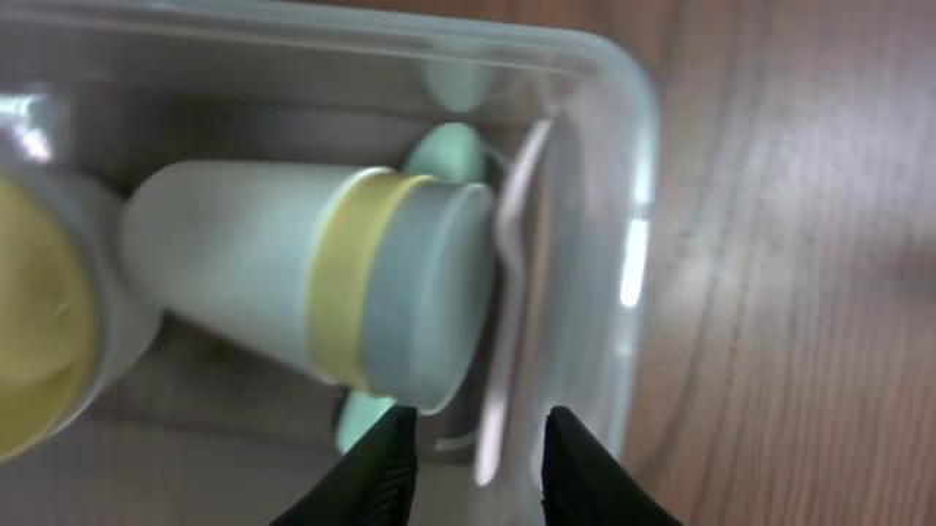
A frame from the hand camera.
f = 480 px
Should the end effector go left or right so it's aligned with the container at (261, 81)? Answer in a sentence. Relative to the gripper, the container at (261, 81) is on the left.
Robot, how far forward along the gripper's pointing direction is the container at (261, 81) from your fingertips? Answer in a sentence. The forward offset of the container at (261, 81) from the gripper's fingertips along the tool axis is 0.146 m.
